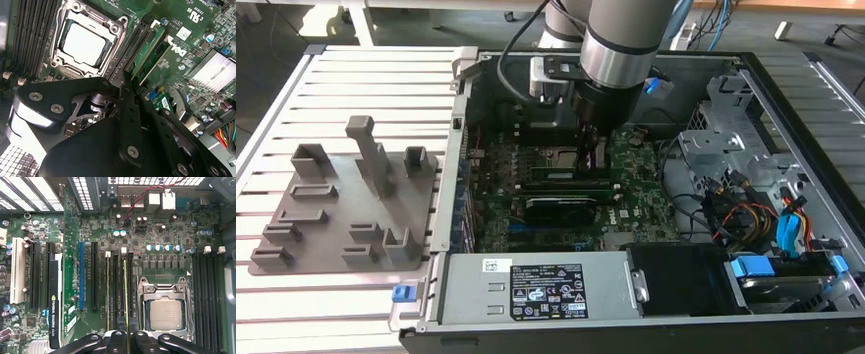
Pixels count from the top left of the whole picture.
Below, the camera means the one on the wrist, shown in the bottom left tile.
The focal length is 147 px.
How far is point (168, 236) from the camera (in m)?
0.21
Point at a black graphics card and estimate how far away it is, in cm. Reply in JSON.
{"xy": [53, 306], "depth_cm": 13.2}
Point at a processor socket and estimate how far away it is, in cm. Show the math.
Position in the image: (165, 313)
Opposite edges: (149, 313), (182, 313)
Size in pixels = 182 - 149 = 33 px
Real size ≈ 4.5 cm
Depth = focal length · real size / size in pixels = 147 · 4.5 / 33 = 20.0 cm
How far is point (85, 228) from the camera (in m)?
0.21
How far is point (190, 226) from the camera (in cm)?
21.5
